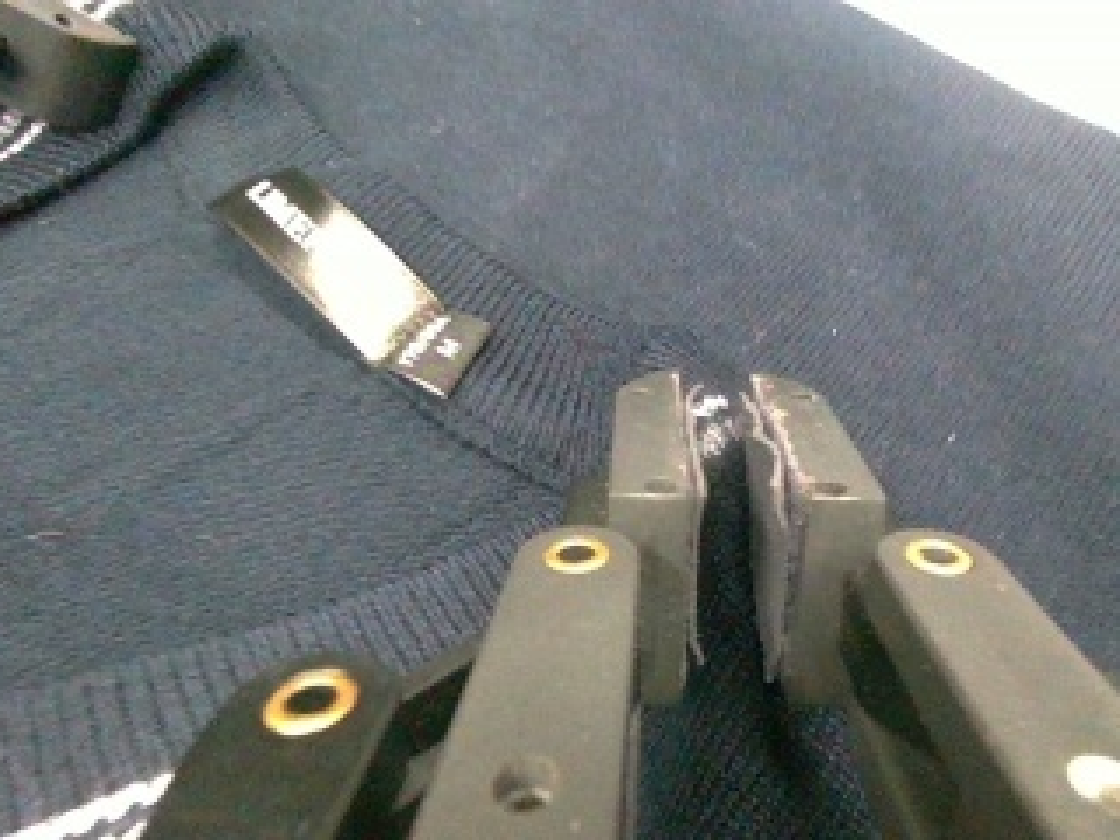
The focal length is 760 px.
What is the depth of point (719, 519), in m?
0.096
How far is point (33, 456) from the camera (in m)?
0.123
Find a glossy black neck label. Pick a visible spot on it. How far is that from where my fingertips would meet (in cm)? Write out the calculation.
Where the fingertips would meet: at (713, 463), depth ≈ 11.2 cm
Glossy black neck label: at (421, 341), depth ≈ 13.0 cm
Forward = object depth − fingertip depth = 13.0 − 11.2 = 1.8 cm
Right of the fingertips ≈ -4.8 cm
Down from the fingertips ≈ -2.0 cm
Distance = √(forward² + right² + down²) = √(1.8² + (-4.8)² + (-2.0)²) = 5.5 cm
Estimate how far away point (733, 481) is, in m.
0.098
